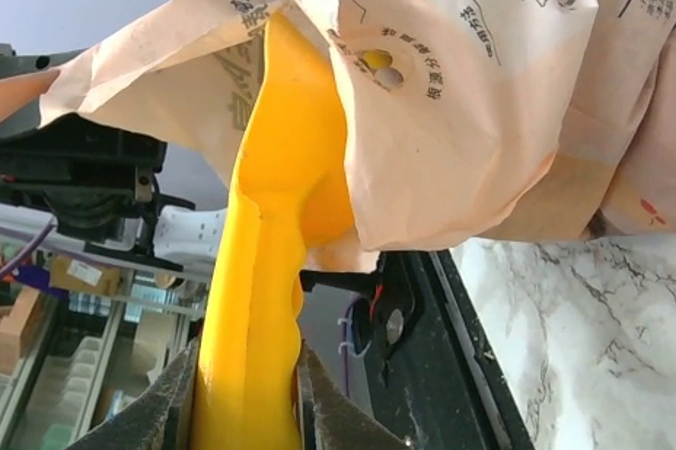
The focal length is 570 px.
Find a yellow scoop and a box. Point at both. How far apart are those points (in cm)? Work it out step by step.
Yellow scoop: pixel (289, 194), depth ≈ 16.4 cm
Box: pixel (75, 275), depth ≈ 248.4 cm
Gap across the image ≈ 87.4 cm
Depth gap = 248.4 − 16.4 = 232.0 cm
Distance = √(gap across the image² + depth gap²) = √(87.4² + 232.0²) = 247.9 cm
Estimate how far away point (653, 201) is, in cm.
21.6
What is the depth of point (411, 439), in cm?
42.4
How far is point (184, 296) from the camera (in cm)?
277.6
